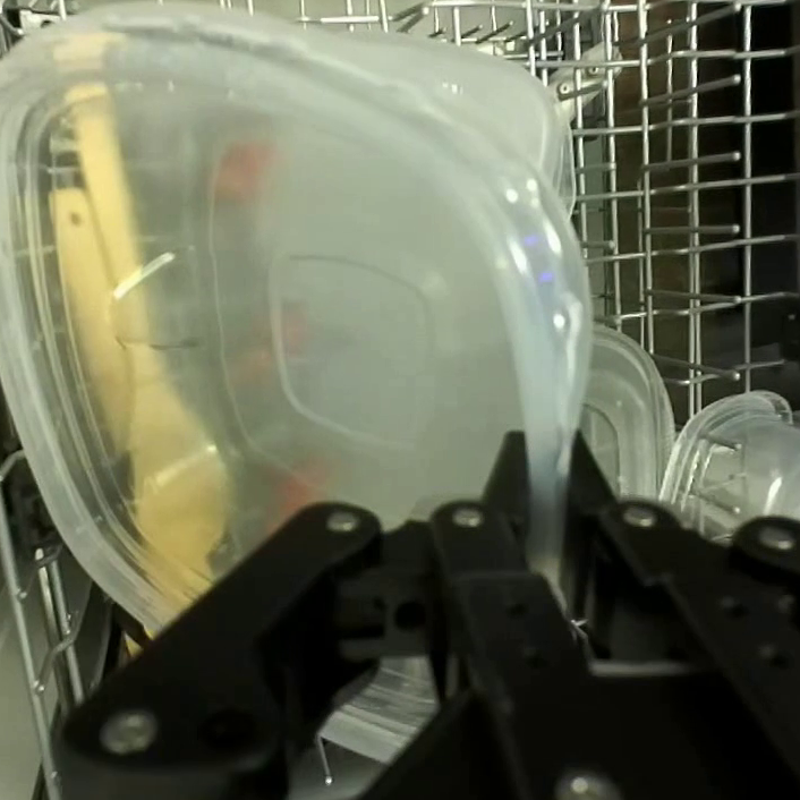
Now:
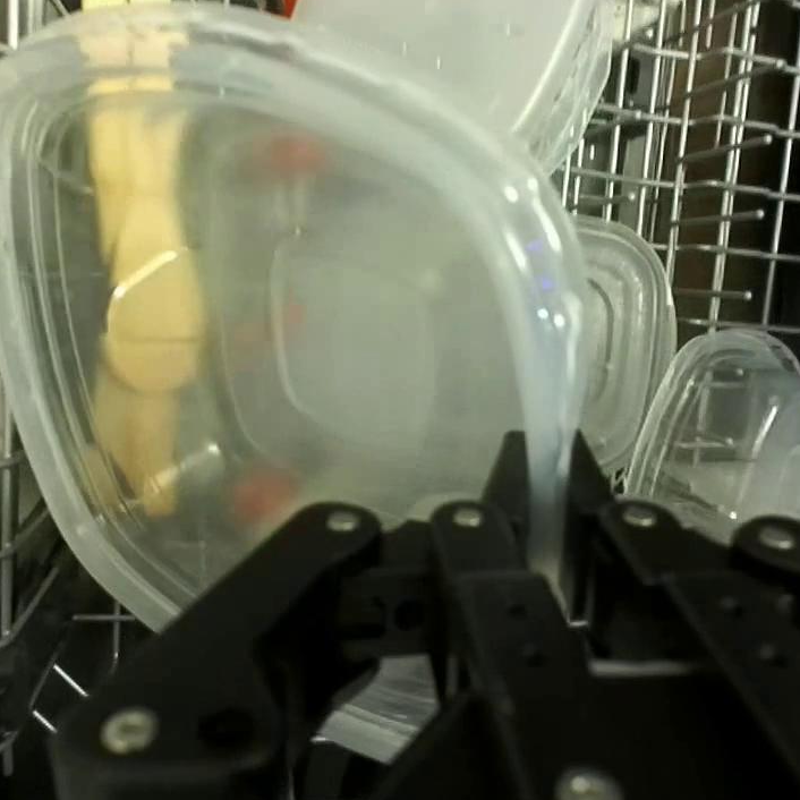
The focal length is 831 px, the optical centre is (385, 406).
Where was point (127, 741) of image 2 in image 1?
on the gripper
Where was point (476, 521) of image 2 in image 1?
on the gripper
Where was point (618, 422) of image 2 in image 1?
hidden
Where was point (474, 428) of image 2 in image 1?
moved
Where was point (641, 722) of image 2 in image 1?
on the gripper
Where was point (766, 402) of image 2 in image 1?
[766, 470]
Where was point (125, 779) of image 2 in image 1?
on the gripper
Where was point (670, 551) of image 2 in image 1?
on the gripper
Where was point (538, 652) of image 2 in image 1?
on the gripper
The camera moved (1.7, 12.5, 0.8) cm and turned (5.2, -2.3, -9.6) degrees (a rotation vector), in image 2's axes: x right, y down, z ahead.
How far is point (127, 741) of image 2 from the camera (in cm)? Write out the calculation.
In image 1: it moves with the camera, so can't triangulate
Estimated depth ≈ 8.4 cm
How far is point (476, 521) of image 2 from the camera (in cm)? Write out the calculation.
In image 1: it moves with the camera, so can't triangulate
Estimated depth ≈ 12.7 cm
